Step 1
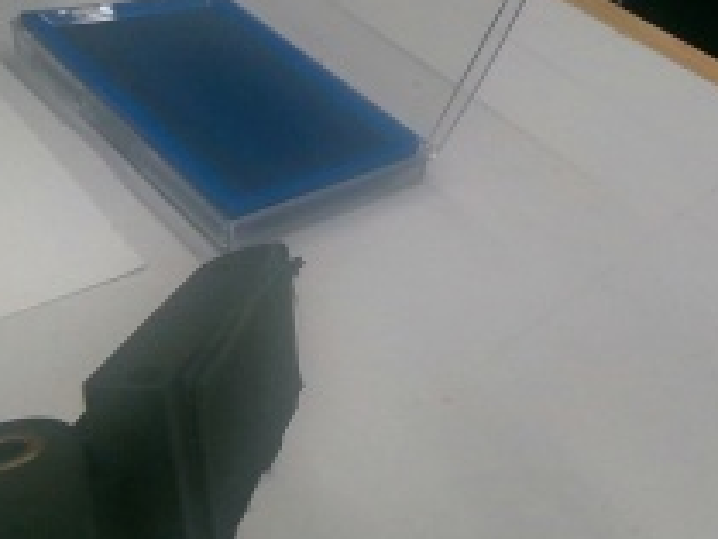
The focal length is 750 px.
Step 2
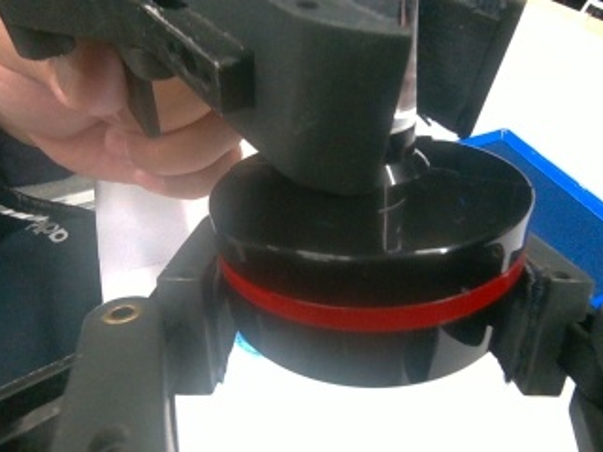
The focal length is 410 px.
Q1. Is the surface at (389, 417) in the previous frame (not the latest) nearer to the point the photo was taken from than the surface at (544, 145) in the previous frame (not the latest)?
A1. yes

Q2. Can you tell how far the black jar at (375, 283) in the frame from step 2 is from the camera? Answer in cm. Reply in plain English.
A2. The range from the camera to the black jar at (375, 283) in the frame from step 2 is 6.4cm.

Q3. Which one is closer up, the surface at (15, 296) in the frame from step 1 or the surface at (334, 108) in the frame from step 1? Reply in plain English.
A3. Of the surface at (15, 296) in the frame from step 1 and the surface at (334, 108) in the frame from step 1, nearest the camera position is the surface at (15, 296) in the frame from step 1.

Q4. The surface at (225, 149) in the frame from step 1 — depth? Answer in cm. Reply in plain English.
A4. From the look of it, the surface at (225, 149) in the frame from step 1 is 25.1cm from the camera.

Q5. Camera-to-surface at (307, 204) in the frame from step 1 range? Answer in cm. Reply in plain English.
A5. The distance from the camera to the surface at (307, 204) in the frame from step 1 is 24.5cm.

